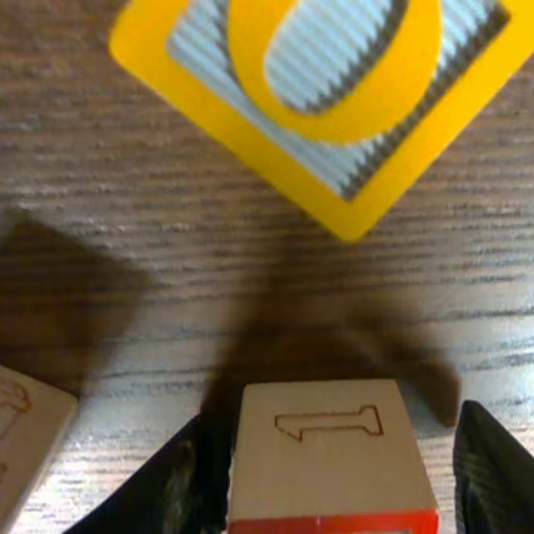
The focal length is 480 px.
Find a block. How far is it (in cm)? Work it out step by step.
Position in the image: (328, 476)
Endpoints: (235, 456), (420, 456)
Span in pixels = 420 − 235 = 185 px
Real span ≈ 2.9 cm
Distance = focal length × real span / span in pixels = 480 × 2.9 / 185 = 7.5 cm
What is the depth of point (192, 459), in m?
0.077
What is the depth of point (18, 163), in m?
0.076
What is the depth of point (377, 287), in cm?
8.8
